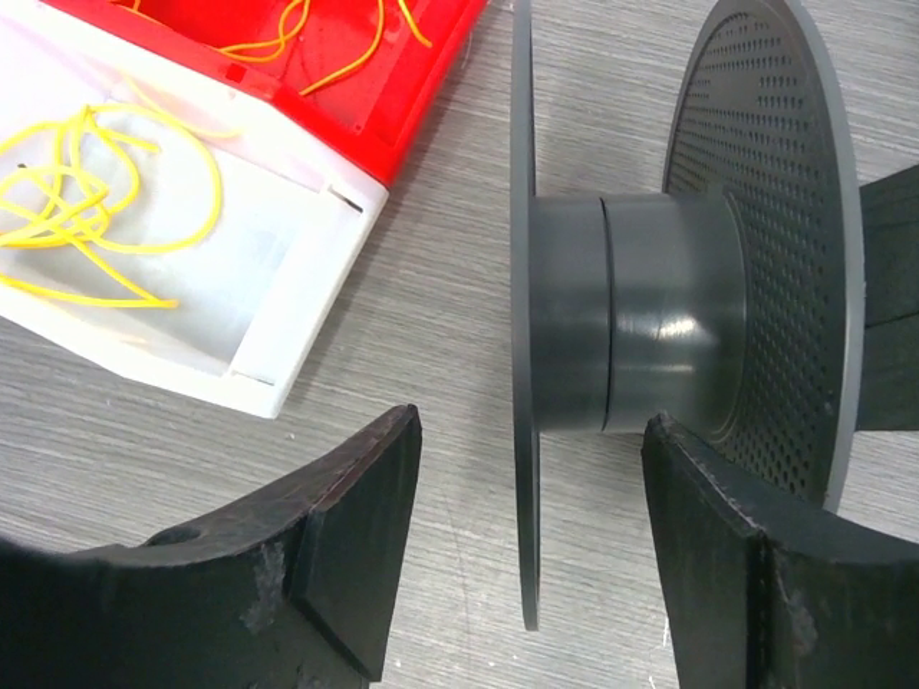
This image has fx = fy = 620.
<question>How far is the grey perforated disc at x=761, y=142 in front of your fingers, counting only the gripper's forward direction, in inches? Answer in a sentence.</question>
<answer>The approach depth from the fingertips to the grey perforated disc at x=761, y=142 is about 2.7 in.</answer>
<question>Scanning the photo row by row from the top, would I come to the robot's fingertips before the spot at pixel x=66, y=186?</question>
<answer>No.</answer>
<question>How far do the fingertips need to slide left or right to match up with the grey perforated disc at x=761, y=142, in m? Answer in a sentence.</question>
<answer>The lateral offset of the grey perforated disc at x=761, y=142 from the gripper fingertips is 0.063 m right.</answer>
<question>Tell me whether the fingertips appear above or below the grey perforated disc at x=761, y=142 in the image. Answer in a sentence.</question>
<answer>In the image, the fingertips are below the grey perforated disc at x=761, y=142.</answer>
